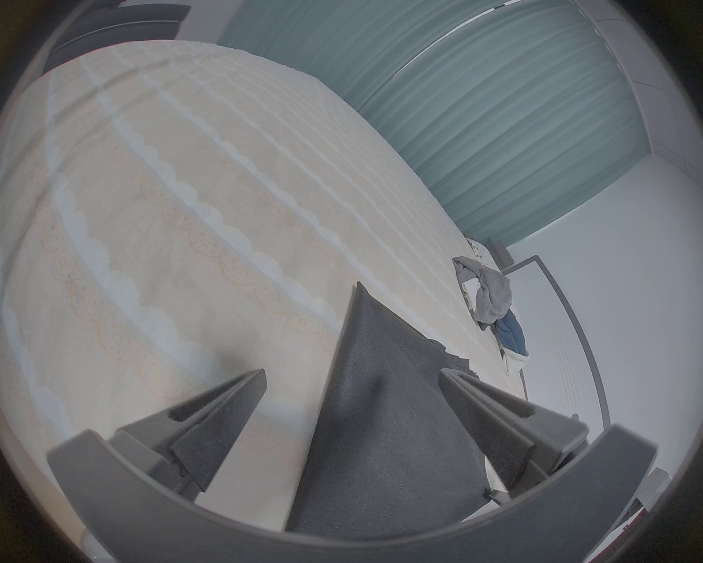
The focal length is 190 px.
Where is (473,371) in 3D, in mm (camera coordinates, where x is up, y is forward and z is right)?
(-176, 310, 241)

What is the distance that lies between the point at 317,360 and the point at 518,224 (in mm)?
1975

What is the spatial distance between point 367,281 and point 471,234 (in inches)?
67.89

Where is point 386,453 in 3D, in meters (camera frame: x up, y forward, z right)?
(-0.126, 0.108, 0.027)

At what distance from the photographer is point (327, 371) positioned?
0.127 metres

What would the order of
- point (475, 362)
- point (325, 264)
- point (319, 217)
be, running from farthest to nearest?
point (475, 362) → point (319, 217) → point (325, 264)

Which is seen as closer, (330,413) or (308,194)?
(330,413)

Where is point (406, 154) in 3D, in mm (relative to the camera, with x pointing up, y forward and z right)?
(940, 1202, 416)

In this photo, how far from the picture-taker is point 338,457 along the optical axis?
8.9 centimetres

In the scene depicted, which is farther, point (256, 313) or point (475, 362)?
point (475, 362)

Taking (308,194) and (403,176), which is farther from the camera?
(403,176)

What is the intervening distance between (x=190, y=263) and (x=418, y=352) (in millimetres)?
214

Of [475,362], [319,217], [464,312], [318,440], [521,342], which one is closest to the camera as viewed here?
[318,440]

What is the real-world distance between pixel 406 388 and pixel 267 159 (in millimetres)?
274

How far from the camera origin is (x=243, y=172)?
150 millimetres

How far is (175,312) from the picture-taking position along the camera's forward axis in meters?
0.078

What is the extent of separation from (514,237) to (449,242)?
52.93 inches

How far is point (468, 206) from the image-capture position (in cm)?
134.2

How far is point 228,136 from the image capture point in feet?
0.502

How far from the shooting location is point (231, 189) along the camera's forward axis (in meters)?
0.135

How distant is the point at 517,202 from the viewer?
1.162 m

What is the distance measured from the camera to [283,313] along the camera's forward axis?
0.125 metres

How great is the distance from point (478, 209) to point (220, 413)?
1809mm
